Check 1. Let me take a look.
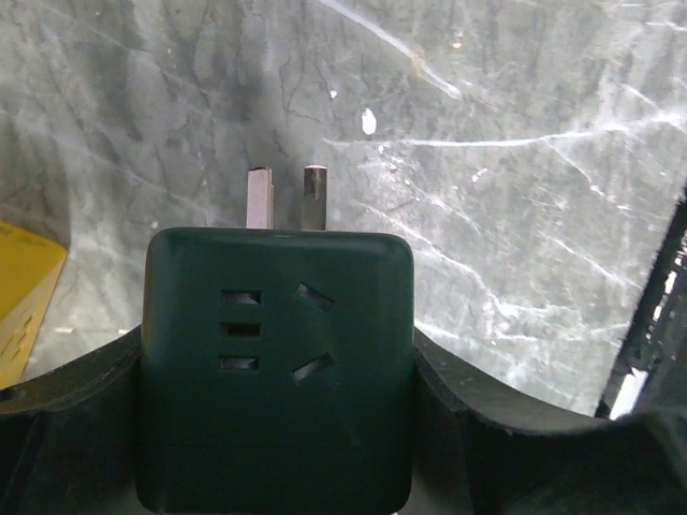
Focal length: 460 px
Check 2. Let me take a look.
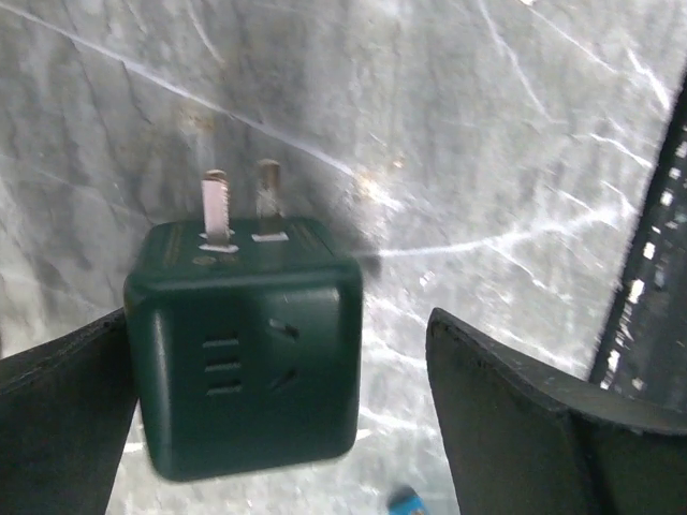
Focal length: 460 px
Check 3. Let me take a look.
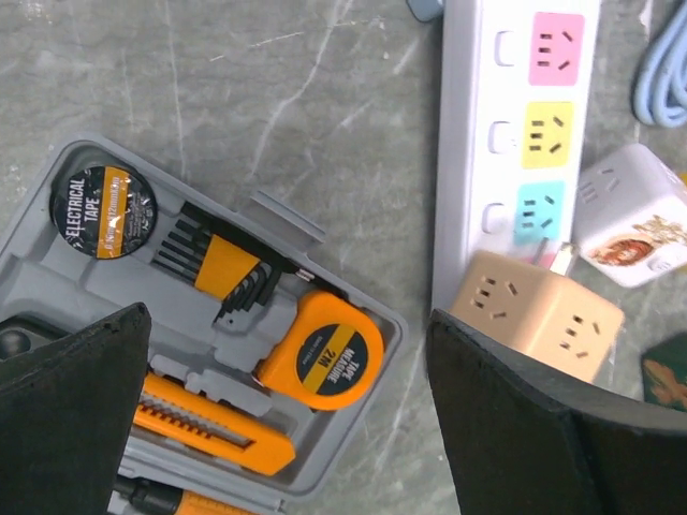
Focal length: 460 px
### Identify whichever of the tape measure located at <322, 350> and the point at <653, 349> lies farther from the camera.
I think the point at <653, 349>.

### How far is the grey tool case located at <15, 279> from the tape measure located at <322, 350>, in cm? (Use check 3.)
15.1 cm

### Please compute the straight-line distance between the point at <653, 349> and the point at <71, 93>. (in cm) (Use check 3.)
About 43.6 cm, straight-line.

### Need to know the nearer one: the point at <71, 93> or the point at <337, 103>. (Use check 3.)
The point at <71, 93>, it seems.

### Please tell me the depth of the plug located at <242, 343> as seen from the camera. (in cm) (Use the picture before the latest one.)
10.5 cm, roughly.

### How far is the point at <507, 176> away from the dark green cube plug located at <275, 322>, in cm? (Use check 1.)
That's roughly 12.3 cm.

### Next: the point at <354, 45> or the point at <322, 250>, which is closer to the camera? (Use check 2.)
The closer one is the point at <322, 250>.

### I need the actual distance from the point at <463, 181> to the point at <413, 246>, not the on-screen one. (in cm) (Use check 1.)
Approximately 3.0 cm.

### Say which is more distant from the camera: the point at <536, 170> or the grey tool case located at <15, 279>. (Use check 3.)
It would be the point at <536, 170>.

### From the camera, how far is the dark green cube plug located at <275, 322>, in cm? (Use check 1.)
Somewhere near 9.0 cm.

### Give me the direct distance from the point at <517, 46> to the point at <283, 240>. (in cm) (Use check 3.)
I'd say 14.9 cm.

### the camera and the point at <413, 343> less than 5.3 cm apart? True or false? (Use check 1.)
False.

